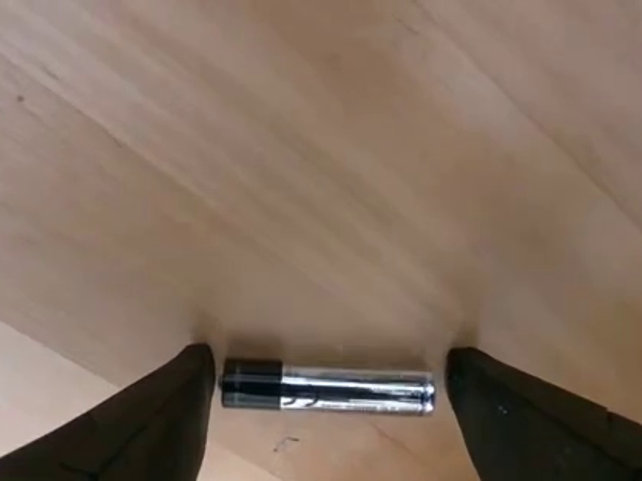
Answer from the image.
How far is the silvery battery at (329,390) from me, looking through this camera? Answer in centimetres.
Depth: 9.6 centimetres.

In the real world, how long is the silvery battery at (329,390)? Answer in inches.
Probably 1.7 inches.

